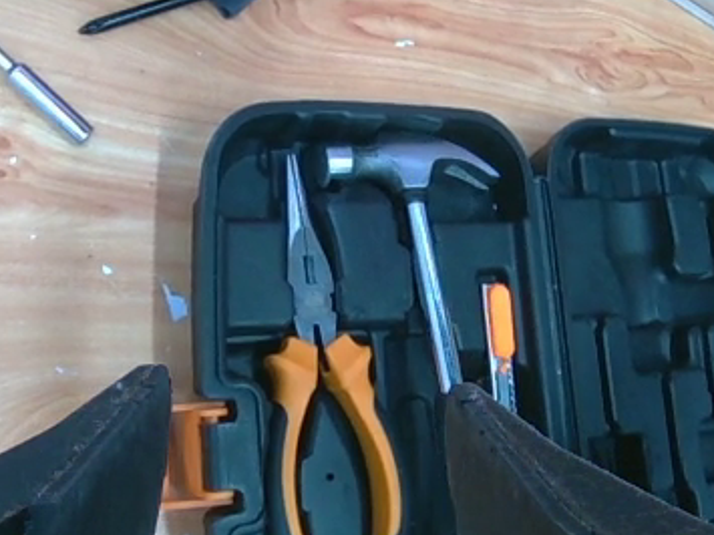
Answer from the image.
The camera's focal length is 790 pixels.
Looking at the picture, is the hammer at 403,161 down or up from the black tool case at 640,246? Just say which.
Up
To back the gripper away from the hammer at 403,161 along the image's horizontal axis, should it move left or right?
Left
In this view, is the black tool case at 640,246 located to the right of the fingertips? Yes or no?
Yes
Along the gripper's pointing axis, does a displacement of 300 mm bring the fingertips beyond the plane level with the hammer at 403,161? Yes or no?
Yes
